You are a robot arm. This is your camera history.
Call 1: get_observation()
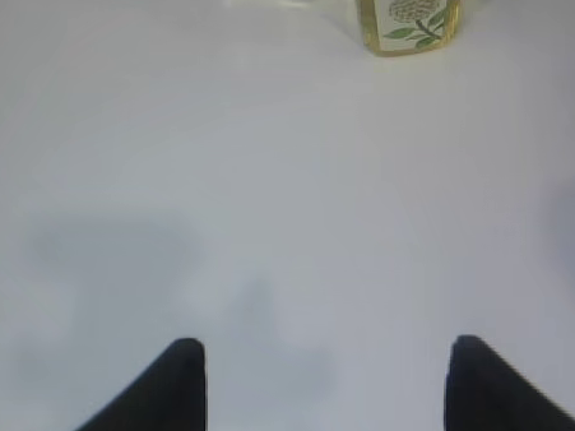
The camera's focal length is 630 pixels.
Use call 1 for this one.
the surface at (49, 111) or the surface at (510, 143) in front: surface at (510, 143)
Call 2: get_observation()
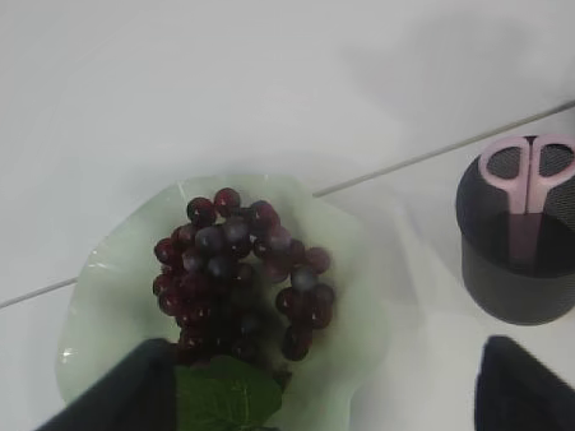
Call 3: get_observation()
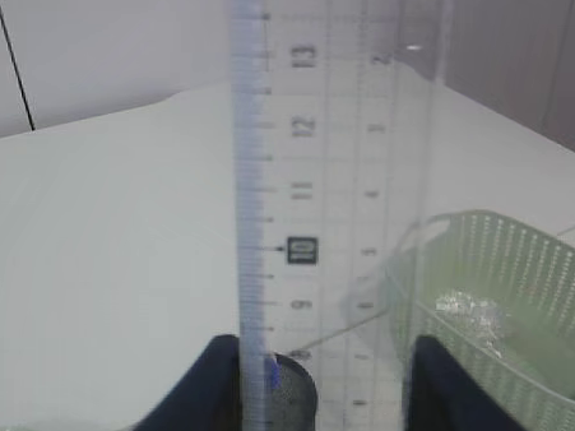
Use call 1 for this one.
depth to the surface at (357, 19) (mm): 411
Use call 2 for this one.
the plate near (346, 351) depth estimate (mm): 402
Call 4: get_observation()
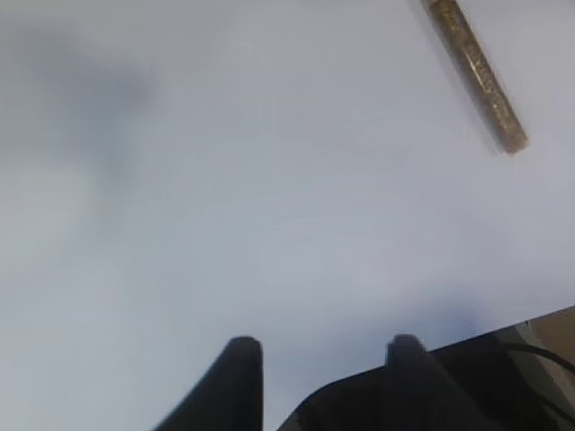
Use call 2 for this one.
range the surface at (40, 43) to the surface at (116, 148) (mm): 166
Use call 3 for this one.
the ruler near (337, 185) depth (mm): 100
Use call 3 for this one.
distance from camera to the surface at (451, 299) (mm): 550
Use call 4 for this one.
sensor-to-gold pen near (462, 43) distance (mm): 345
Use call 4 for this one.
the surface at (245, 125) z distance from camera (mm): 346
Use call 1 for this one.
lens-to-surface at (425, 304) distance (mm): 343
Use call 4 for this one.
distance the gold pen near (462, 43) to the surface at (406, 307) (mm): 154
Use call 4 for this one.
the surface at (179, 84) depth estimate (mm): 340
